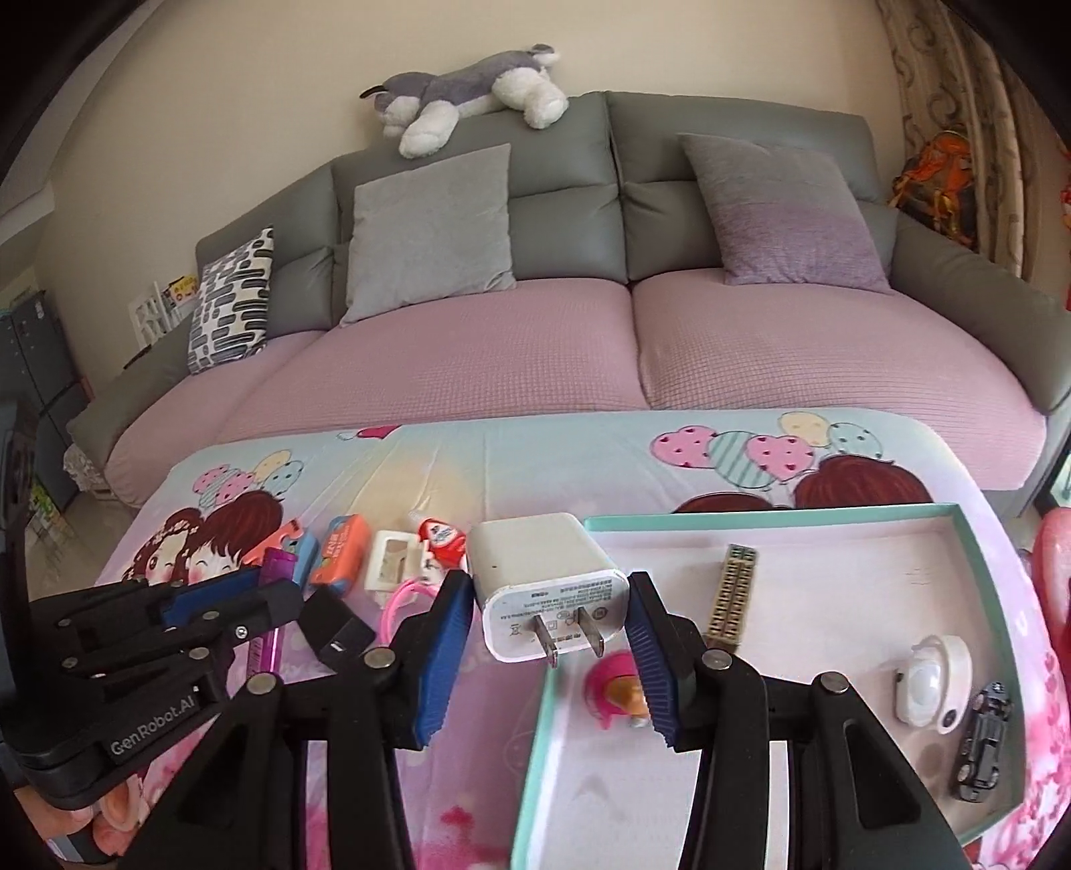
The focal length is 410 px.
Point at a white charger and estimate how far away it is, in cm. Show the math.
Pixel: (546, 575)
Endpoints: (477, 597), (625, 578)
Size in pixels = sqrt((625 - 477)**2 + (597 - 578)**2) = 149 px
Real size ~ 4.0 cm
Depth = focal length * real size / size in pixels = 410 * 4.0 / 149 = 11.0 cm
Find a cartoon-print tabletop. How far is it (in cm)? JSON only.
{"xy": [535, 461], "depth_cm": 35.4}
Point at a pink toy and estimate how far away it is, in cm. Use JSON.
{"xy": [606, 682], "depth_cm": 16.9}
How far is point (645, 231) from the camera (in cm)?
77.7
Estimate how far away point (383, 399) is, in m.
0.520
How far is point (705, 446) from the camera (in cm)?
33.1
